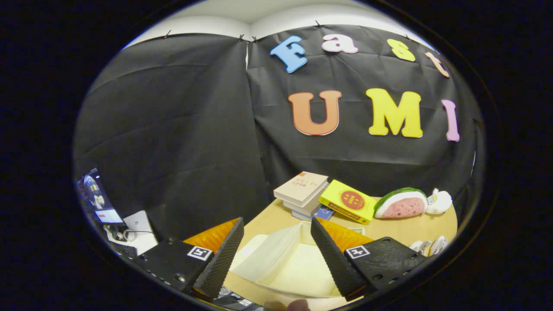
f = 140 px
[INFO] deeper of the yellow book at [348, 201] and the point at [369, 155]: the point at [369, 155]
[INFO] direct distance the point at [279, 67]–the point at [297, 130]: 57.1 cm
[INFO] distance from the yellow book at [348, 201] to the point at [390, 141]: 47.5 cm
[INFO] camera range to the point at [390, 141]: 60.3 cm
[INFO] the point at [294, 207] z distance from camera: 57.7 cm
